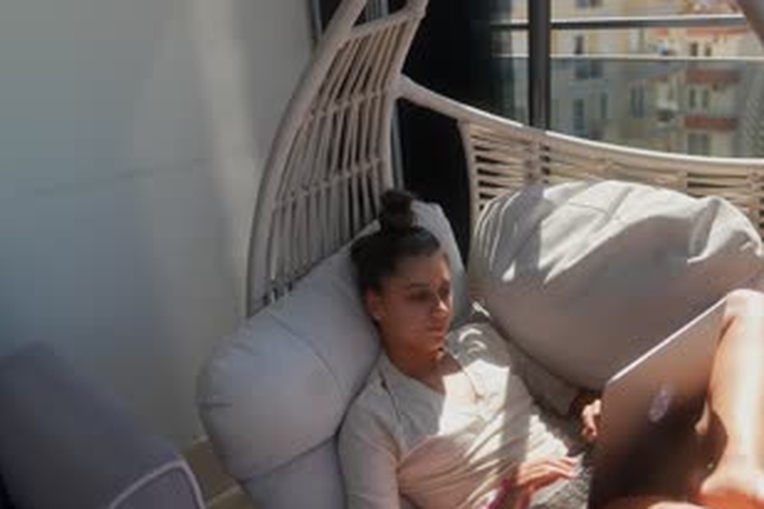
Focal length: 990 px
the sofa cushion @ (606,270) len	0.53 meters
the white t-shirt - width	0.40 meters
the white t-shirt @ (446,433) → the sofa cushion @ (606,270) length	0.43 meters
the silver laptop @ (639,413) to the white seat cushion @ (302,401) straight line	0.55 meters
the silver laptop @ (639,413) z-depth	1.44 meters
sensor-to-sofa cushion @ (606,270) distance	1.81 meters
